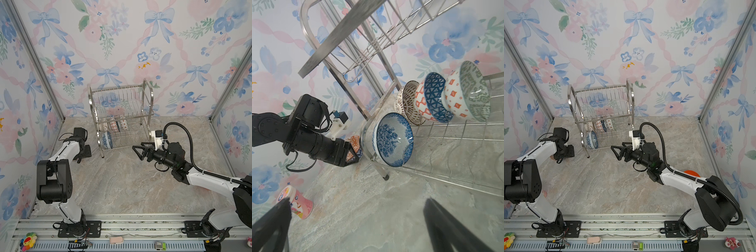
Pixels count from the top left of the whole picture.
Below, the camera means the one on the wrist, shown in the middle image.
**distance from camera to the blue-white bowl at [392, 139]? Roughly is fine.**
About 39 cm.

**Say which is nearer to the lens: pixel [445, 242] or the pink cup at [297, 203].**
Pixel [445, 242].

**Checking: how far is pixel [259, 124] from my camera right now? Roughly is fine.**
About 24 cm.

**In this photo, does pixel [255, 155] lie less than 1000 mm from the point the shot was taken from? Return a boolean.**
True

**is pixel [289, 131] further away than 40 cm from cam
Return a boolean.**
False

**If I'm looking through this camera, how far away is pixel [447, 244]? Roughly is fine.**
About 8 cm.

